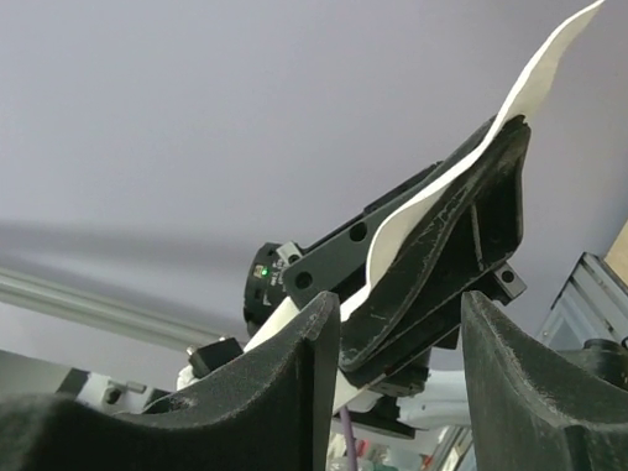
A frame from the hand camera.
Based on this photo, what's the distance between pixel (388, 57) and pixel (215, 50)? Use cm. Looks like 19.4 cm.
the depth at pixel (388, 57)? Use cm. Pixel (388, 57) sits about 61.7 cm away.
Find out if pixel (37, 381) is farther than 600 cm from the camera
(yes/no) No.
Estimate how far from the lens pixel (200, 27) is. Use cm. Close to 61.9 cm.
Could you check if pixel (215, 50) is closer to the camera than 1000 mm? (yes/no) Yes.
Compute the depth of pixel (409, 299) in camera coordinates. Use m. 0.218 m, roughly.
